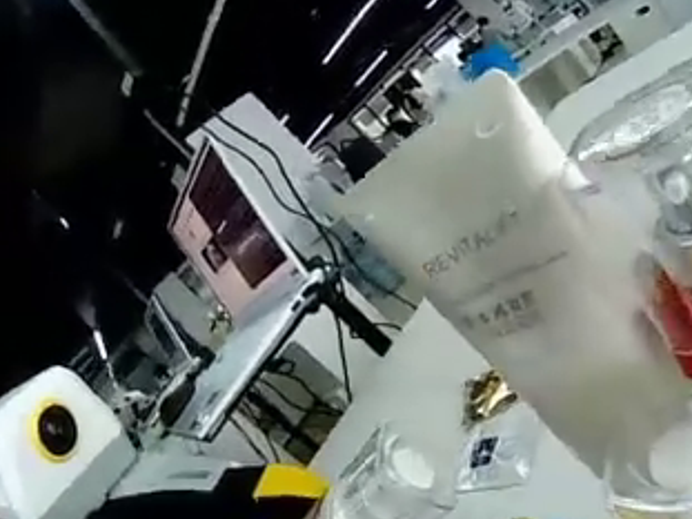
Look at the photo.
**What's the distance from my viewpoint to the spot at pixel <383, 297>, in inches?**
Approximately 146.8 in.

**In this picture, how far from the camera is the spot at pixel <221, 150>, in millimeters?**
I'd estimate 592 mm.

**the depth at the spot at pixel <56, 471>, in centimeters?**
About 15.9 cm from the camera.

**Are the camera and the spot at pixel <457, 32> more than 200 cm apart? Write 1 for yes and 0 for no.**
1

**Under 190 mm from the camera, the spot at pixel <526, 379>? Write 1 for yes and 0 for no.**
1

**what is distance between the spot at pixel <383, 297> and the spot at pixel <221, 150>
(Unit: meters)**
The distance is about 3.202 m.

